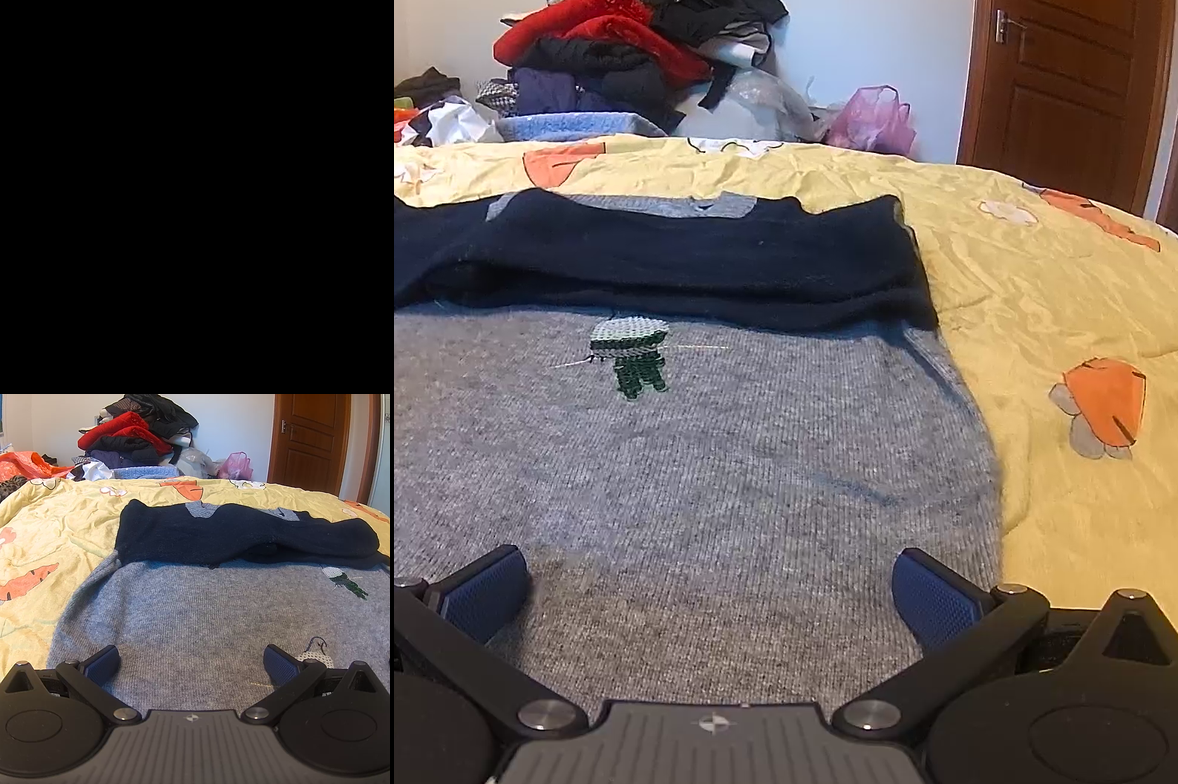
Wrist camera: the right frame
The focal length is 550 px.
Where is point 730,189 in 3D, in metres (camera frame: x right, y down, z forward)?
(-0.043, -0.173, 0.446)

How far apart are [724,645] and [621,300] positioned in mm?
178

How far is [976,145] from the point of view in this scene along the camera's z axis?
2.026m

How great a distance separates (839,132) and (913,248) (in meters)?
1.810

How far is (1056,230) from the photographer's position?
459 mm

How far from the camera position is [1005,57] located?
70.75 inches

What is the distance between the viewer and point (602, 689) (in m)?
0.108

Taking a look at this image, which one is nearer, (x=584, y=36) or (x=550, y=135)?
(x=550, y=135)

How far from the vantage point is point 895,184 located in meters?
0.486

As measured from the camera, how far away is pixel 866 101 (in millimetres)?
1760

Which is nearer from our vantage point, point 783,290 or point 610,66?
point 783,290

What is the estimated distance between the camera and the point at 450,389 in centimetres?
19.2

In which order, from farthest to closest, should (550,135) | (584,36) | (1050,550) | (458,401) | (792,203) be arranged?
(584,36), (550,135), (792,203), (458,401), (1050,550)

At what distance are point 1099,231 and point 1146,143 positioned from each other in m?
2.103

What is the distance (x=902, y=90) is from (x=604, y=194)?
6.508 ft

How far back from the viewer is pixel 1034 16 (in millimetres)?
1675

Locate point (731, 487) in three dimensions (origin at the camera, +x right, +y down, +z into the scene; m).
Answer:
(-0.016, 0.029, 0.166)

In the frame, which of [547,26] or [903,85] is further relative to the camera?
[903,85]

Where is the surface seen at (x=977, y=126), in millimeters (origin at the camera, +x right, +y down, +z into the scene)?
(810, -1077, 1979)

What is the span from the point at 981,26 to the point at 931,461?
227.8cm

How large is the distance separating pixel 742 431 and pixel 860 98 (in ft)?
6.303

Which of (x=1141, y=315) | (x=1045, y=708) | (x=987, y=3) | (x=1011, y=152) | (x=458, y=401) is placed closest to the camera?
(x=1045, y=708)

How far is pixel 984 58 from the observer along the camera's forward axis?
1.813 m
